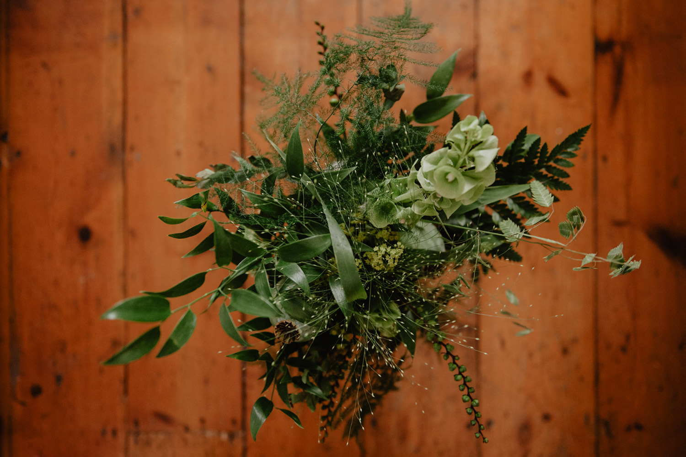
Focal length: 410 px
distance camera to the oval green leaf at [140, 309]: 39 cm.
